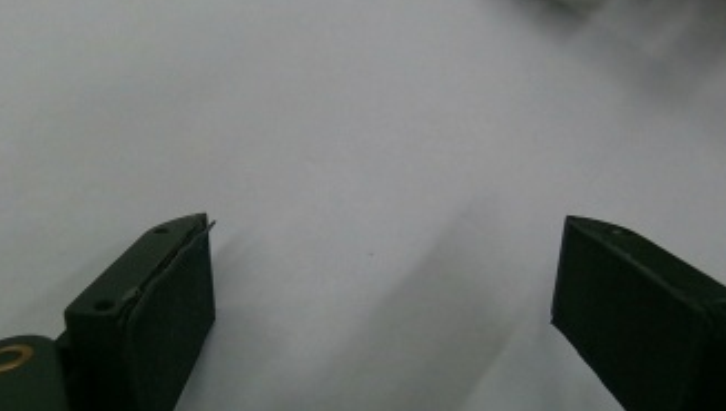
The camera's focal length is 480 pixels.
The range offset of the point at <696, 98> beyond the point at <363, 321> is 52mm.
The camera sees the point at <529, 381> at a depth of 108mm.
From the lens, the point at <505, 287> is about 117mm away.
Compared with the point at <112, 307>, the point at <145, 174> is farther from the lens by 52mm.
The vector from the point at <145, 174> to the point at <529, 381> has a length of 101mm.
